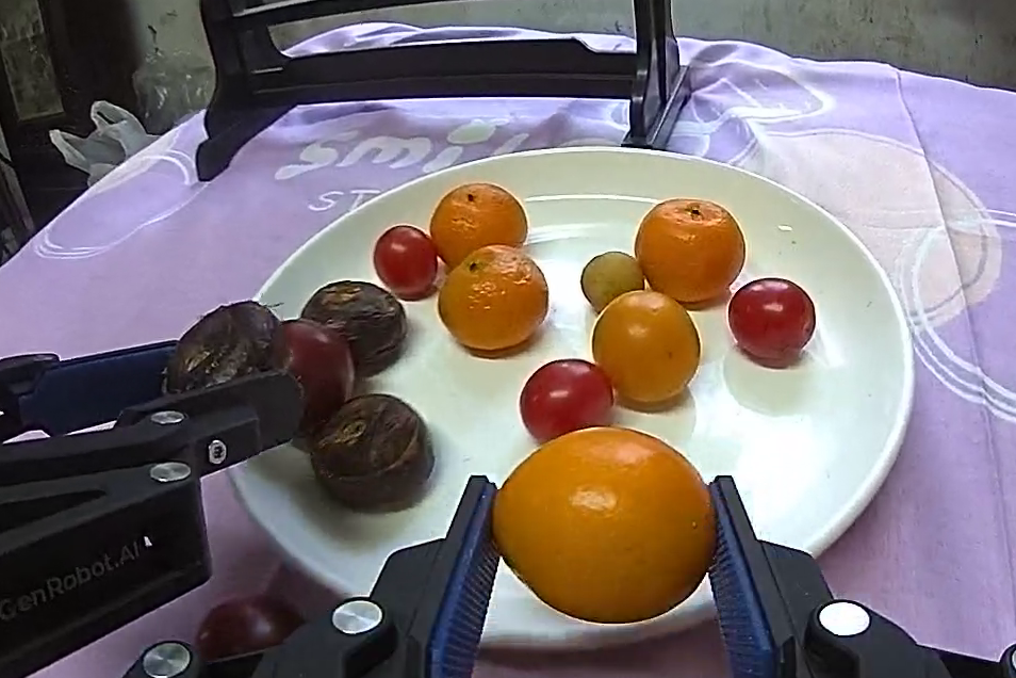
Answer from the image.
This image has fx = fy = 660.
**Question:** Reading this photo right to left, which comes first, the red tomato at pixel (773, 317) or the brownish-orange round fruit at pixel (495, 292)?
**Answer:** the red tomato

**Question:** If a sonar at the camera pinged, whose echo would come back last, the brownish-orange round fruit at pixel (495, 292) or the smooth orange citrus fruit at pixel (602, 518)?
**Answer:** the brownish-orange round fruit

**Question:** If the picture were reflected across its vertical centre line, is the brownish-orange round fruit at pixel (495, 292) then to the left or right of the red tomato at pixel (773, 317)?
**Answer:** right

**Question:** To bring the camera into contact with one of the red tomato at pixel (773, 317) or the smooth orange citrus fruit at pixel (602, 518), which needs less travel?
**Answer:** the smooth orange citrus fruit

